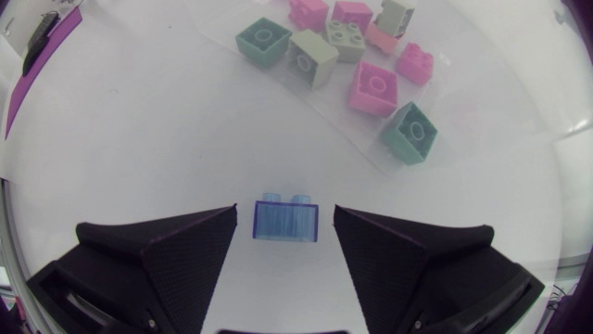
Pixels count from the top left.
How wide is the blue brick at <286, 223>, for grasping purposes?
0.8 in

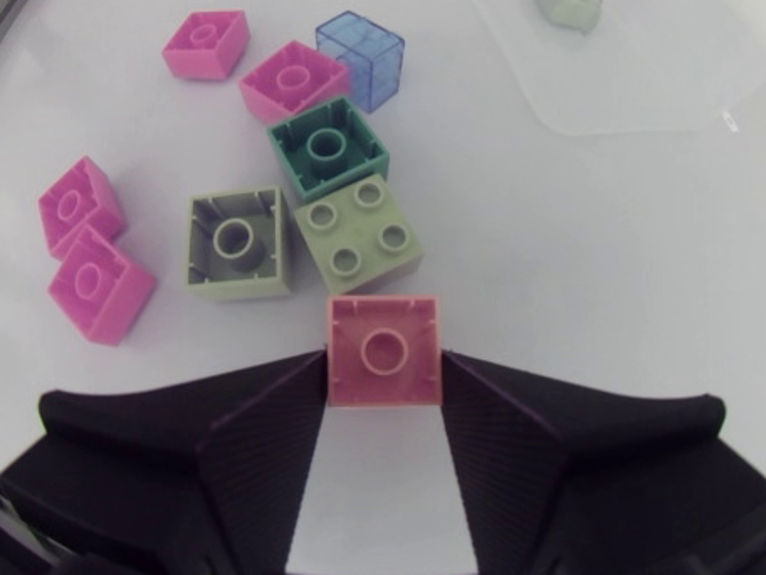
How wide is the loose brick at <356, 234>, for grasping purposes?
1.2 in

